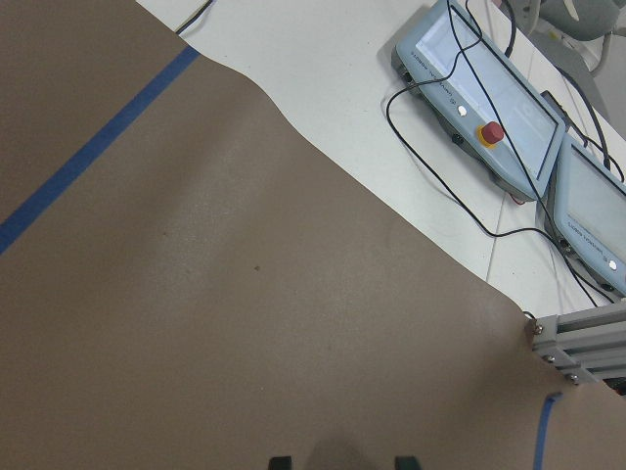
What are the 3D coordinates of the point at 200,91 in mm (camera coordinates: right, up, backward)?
(-80, 102, -319)

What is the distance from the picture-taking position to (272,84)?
0.502 m

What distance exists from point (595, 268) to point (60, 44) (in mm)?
709

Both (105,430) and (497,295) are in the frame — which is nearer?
(105,430)

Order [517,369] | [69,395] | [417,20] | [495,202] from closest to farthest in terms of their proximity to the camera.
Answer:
[69,395]
[517,369]
[495,202]
[417,20]

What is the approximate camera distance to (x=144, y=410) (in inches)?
9.15

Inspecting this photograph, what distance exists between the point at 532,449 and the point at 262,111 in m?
0.343

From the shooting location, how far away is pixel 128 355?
0.238m

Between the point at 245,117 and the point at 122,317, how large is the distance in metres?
0.166

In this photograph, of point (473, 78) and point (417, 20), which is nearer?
point (473, 78)

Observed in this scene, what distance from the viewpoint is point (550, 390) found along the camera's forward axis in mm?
399

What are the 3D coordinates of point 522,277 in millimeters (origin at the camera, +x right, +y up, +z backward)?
(283, -54, -616)

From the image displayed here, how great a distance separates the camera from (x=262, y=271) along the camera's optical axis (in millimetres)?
295

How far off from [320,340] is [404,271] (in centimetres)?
9.9

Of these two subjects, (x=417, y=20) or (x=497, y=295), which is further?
(x=417, y=20)

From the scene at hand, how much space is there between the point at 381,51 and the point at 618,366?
47.0 cm

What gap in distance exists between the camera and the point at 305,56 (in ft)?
1.788

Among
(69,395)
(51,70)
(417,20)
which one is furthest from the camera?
(417,20)

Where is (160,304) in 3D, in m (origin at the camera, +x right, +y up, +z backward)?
(-0.086, -0.037, -0.255)

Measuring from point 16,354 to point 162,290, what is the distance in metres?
0.075

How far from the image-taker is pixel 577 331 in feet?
1.221

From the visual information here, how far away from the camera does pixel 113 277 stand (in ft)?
0.811

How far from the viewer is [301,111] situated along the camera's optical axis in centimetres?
51.1
